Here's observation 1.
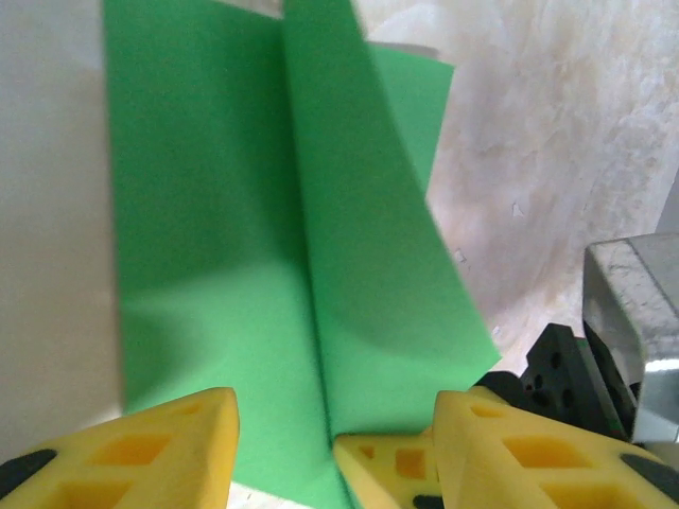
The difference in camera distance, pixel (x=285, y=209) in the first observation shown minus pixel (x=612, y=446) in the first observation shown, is 0.043 meters.
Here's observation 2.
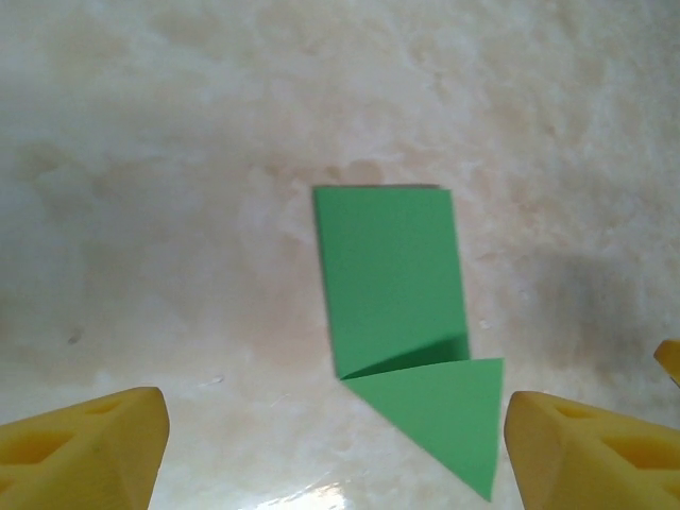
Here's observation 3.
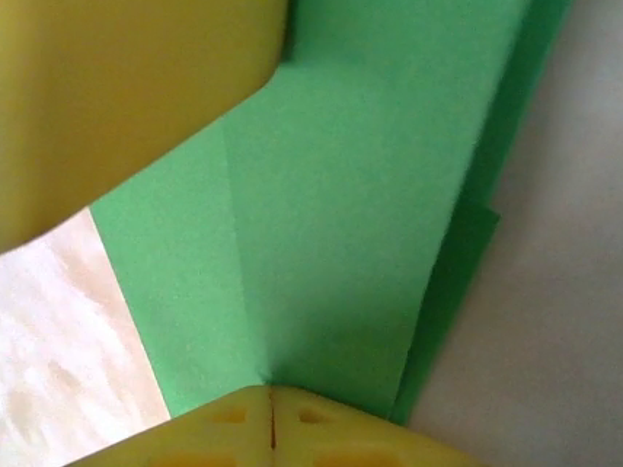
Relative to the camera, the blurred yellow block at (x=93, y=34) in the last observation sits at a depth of 0.041 meters.
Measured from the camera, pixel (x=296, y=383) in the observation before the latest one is 0.201 meters away.
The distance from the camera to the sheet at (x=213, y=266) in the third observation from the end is 0.100 meters.
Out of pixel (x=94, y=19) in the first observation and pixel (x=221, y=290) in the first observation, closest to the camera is pixel (x=94, y=19) in the first observation.
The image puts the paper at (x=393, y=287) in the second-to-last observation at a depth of 0.240 meters.
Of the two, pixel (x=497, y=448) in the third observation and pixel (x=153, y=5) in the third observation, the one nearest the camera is pixel (x=153, y=5) in the third observation.
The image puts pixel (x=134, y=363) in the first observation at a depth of 0.094 meters.
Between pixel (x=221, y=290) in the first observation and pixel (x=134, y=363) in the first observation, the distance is 0.025 meters.
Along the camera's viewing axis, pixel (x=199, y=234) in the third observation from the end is 0.096 meters out.
